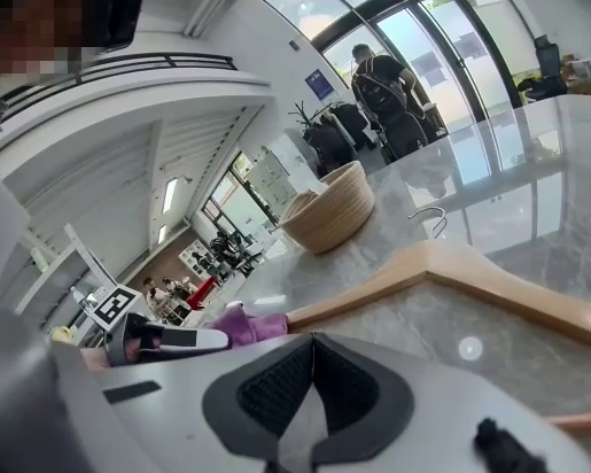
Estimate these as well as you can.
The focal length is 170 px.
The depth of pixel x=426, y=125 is 108.4 cm.
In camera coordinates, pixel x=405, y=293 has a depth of 14.1 cm.
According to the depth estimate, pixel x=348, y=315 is 16.9 cm from the camera.
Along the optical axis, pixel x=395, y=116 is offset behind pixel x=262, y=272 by 60.4 cm.
